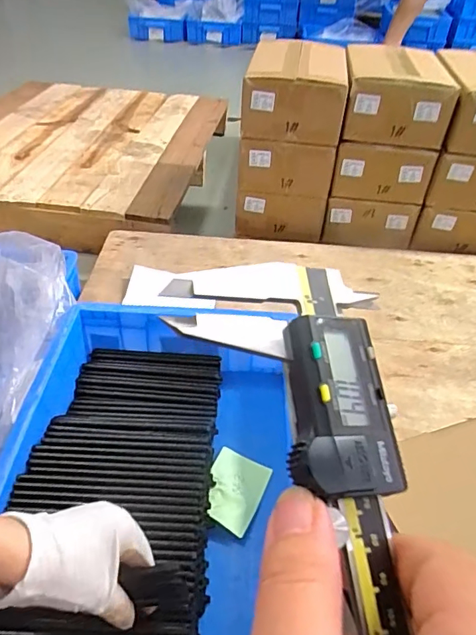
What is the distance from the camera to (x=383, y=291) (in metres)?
0.886

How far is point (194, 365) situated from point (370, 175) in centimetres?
54.8

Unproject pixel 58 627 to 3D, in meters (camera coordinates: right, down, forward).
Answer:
(-0.139, 0.241, 0.372)

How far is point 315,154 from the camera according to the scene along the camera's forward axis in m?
0.918

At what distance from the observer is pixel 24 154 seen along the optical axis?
4.336ft

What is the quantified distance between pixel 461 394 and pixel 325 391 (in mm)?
633

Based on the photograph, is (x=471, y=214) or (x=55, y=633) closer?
(x=55, y=633)

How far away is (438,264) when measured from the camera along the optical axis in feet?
3.097

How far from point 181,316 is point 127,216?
20.83 inches

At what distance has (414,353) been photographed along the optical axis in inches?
29.66

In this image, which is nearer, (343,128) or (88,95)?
(343,128)

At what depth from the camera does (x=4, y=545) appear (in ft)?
0.938

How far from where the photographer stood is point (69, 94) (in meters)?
1.718

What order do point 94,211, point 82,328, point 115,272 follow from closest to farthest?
point 82,328 < point 115,272 < point 94,211

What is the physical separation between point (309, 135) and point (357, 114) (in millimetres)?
91

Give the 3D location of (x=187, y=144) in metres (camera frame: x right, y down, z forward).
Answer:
(-0.150, -0.518, 1.433)

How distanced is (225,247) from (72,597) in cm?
72.5

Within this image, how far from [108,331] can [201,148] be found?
36.22 inches

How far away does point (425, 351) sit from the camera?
2.491ft

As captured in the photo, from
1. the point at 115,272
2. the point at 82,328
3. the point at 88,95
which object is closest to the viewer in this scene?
the point at 82,328

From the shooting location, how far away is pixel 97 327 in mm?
653

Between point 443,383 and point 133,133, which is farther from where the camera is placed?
point 133,133

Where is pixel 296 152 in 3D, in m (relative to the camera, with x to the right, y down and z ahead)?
(0.111, -0.317, 0.918)
